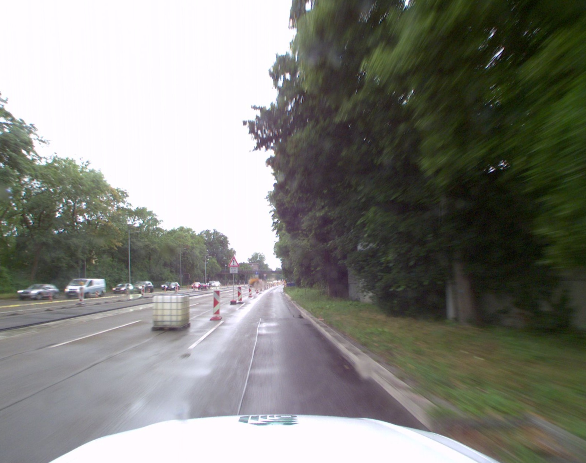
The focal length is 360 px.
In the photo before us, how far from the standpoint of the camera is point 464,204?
971 cm

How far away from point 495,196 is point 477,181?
0.74 m

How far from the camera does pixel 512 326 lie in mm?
9481

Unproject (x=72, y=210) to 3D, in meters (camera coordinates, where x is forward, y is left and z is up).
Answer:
(45.63, 29.49, 2.66)

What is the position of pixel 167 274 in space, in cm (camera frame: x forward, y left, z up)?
(7687, 2820, -961)

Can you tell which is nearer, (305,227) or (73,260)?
(305,227)

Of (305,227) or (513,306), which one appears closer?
(513,306)

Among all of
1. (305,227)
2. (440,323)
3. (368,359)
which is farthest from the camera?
(305,227)

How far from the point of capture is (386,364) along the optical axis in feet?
19.0

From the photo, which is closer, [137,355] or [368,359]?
[368,359]

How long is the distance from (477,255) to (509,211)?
132cm

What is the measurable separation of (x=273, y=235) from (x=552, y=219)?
194ft

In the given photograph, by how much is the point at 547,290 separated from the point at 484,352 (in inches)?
149

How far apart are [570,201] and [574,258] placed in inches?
58.6

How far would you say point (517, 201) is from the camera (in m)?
8.76

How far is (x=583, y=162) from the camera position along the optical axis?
5015mm

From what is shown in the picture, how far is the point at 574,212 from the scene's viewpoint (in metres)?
5.48

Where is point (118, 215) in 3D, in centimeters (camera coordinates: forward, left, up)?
(5185, 2622, 228)

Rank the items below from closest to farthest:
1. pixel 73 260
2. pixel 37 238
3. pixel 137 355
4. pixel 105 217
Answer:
pixel 137 355, pixel 37 238, pixel 73 260, pixel 105 217

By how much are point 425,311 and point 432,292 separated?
31.6 inches

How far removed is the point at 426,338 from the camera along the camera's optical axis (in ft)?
26.1

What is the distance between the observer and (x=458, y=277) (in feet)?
32.5

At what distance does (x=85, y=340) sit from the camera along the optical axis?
9.00m
